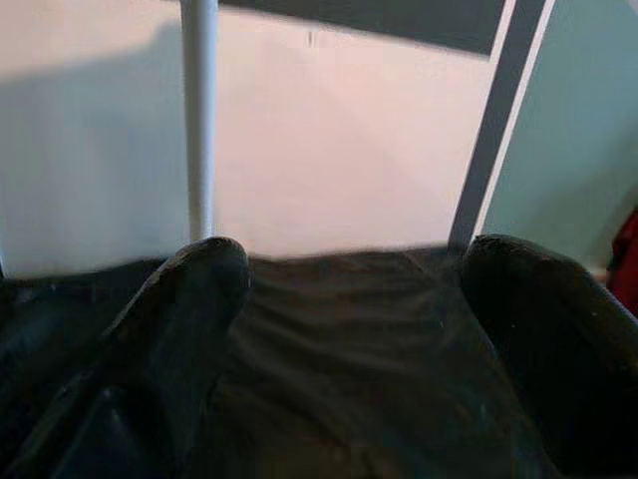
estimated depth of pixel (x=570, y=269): 2.8 in
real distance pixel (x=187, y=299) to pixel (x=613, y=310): 2.7 in
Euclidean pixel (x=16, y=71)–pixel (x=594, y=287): 23.6 in
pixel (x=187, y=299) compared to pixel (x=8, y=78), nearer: Pixel (x=187, y=299)
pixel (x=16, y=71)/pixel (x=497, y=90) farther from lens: Pixel (x=497, y=90)
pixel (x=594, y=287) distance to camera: 2.7 in
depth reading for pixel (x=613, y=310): 2.5 in
